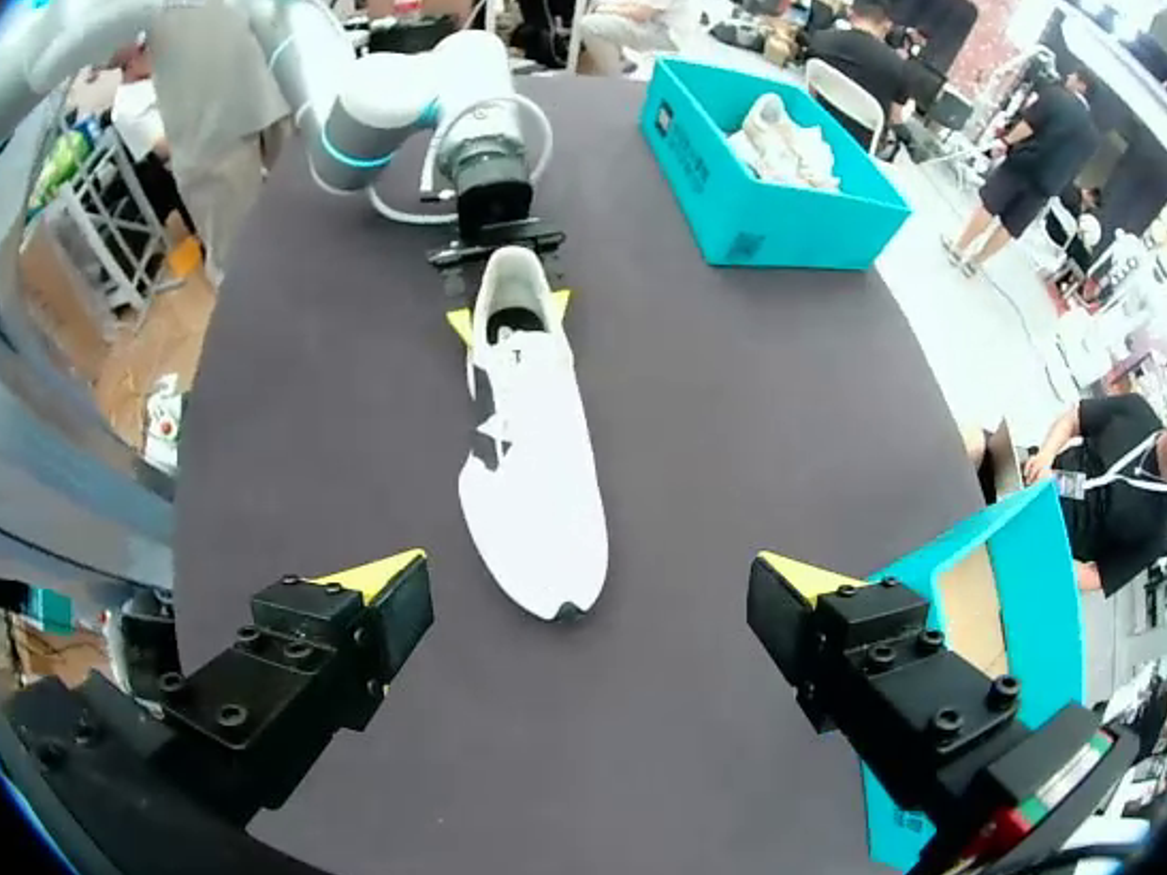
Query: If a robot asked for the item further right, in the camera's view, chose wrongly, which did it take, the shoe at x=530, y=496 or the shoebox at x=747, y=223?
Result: the shoe
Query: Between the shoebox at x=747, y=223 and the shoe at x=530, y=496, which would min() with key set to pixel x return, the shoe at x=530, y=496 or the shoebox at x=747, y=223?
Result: the shoe
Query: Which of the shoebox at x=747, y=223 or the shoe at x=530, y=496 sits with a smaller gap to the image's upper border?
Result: the shoebox
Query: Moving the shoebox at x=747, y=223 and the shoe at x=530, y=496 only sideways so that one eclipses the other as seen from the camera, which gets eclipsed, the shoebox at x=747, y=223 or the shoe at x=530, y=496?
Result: the shoebox
